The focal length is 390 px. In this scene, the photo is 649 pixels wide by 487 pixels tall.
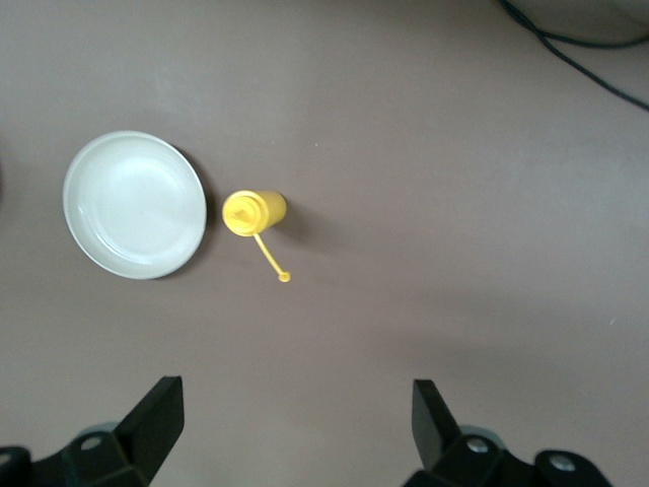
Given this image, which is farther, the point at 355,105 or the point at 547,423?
the point at 547,423

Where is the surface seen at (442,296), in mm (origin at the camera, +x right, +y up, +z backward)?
(162, -73, -551)

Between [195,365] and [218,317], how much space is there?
0.287ft

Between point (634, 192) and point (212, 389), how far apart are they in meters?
0.654

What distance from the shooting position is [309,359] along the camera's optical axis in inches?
22.76

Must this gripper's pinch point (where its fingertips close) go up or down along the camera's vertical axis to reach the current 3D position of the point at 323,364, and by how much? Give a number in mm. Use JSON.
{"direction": "down", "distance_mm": 116}

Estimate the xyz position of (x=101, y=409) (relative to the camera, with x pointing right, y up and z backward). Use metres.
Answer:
(-0.354, -0.258, -0.611)

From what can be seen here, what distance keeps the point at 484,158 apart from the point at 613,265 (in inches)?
9.13

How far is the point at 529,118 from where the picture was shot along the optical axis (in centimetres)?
50.7

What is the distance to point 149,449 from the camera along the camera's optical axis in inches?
4.77

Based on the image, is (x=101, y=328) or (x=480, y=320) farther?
(x=101, y=328)

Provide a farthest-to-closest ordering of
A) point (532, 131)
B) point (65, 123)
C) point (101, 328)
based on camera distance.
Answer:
point (101, 328) → point (65, 123) → point (532, 131)

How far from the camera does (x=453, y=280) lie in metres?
0.547

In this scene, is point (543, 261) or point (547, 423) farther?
point (547, 423)

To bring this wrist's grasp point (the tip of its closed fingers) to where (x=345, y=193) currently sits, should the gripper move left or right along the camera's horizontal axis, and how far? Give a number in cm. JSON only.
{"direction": "right", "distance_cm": 3.6}

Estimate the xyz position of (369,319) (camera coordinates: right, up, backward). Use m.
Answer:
(0.061, -0.106, -0.562)

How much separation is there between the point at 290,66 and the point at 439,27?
0.644 feet

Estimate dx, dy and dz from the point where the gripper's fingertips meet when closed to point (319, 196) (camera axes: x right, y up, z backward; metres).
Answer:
(0.001, 0.126, -0.373)

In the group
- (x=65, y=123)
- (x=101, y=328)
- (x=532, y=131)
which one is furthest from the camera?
(x=101, y=328)

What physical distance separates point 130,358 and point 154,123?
1.153 ft

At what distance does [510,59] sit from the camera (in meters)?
0.496

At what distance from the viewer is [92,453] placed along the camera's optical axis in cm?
10.1

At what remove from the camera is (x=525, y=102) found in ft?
1.654

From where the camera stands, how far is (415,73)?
19.90 inches

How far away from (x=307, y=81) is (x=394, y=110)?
0.120 meters

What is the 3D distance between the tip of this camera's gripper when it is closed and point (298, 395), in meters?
0.457

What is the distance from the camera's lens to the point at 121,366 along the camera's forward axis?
0.598 metres
